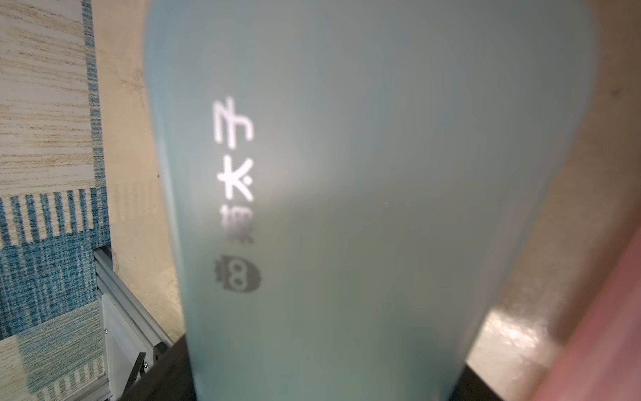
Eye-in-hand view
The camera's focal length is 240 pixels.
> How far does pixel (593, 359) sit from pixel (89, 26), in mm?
539 millimetres.
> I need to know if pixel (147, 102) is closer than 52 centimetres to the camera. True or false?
True.
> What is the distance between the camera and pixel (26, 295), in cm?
34.8 centimetres.
